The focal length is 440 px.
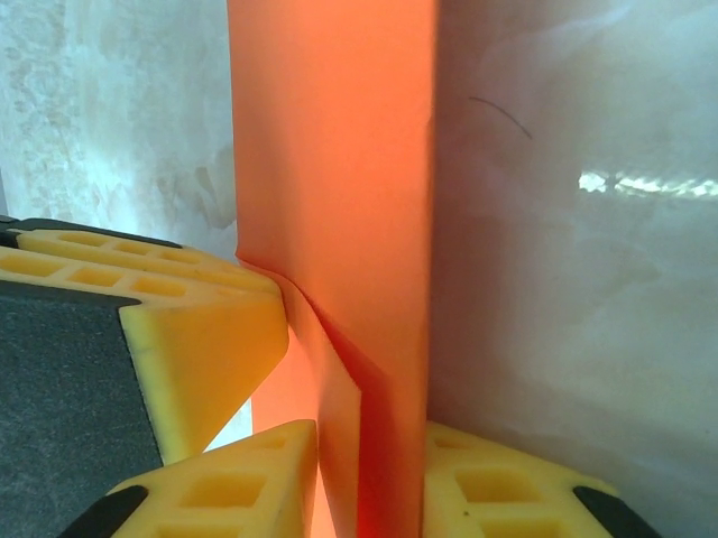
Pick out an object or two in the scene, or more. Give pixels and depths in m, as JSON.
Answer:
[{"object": "paper", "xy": [338, 168], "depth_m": 0.084}]

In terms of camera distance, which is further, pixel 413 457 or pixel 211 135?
pixel 211 135

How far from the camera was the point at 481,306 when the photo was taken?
8.1 cm

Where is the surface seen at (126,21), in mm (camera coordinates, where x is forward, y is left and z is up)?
(172, 92, 99)

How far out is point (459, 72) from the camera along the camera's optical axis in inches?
2.99

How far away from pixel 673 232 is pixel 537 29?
3.6 cm

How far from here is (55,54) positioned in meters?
0.25

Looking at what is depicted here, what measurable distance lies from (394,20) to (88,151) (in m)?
0.23

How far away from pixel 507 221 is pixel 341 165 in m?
0.03

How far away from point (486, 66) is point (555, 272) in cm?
3.6

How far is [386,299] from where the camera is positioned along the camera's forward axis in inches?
2.99

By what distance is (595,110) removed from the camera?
6.2cm

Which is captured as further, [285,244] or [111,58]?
[111,58]

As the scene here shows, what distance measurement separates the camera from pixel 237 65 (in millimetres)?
112

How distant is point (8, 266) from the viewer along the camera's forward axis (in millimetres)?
85

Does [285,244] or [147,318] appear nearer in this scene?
[147,318]

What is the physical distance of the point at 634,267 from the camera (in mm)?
62

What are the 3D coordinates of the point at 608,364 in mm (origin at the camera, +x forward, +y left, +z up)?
(67, -38, -14)
